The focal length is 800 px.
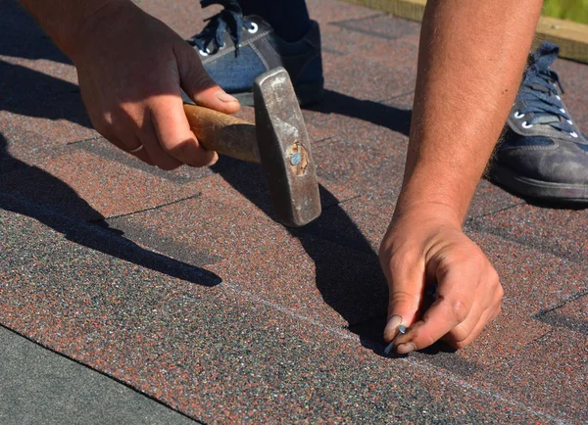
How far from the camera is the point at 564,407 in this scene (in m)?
1.32

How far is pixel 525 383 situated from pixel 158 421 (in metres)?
0.64

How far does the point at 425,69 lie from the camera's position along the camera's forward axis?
5.52 feet

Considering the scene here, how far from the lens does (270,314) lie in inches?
57.5

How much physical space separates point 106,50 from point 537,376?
3.19 feet

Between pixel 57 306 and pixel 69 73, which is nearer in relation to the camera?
pixel 57 306

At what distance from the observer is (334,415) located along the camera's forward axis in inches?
47.3

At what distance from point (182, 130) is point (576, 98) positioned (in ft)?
7.43

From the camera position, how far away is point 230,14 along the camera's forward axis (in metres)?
2.77

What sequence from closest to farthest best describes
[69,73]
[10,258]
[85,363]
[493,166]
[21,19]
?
[85,363]
[10,258]
[493,166]
[69,73]
[21,19]

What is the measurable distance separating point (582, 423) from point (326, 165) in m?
1.20

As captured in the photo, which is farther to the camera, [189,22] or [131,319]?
[189,22]

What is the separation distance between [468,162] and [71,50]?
2.71ft

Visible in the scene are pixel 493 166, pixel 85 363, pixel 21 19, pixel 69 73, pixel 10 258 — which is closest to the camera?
pixel 85 363

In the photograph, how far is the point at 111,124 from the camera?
1.49m

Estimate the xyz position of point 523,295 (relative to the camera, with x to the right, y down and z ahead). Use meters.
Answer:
(0.49, 0.18, 1.71)

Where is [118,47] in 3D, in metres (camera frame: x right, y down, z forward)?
(-0.32, -0.30, 1.45)

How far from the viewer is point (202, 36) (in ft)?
9.12

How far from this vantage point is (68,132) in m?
2.28

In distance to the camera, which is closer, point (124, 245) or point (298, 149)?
point (298, 149)

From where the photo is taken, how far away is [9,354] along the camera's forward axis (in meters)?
1.29

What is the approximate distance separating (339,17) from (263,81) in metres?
2.98

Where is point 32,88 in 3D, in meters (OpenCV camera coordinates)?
(-0.86, -0.41, 2.64)
